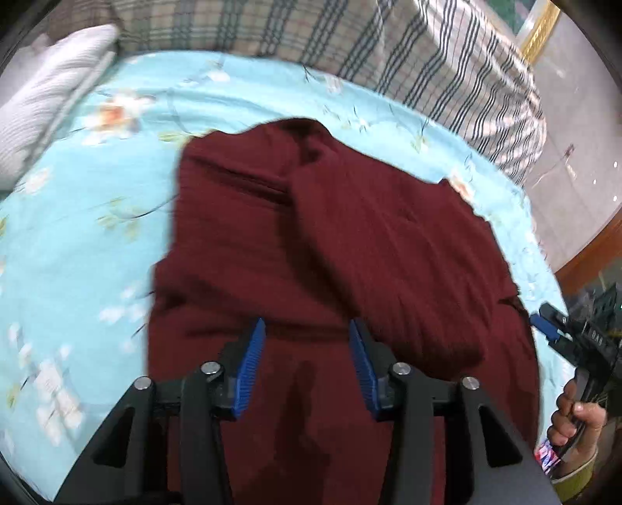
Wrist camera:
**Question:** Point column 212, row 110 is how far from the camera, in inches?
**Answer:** 10.0 inches, roughly.

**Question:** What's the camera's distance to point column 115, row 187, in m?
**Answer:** 0.164 meters, roughly.

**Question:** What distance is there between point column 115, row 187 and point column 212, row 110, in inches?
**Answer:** Around 6.7 inches.

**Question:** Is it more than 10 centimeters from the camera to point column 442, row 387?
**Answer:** No.

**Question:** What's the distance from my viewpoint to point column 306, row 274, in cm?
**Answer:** The depth is 16.8 centimeters.

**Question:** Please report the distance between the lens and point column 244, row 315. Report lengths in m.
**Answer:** Its depth is about 0.142 meters.

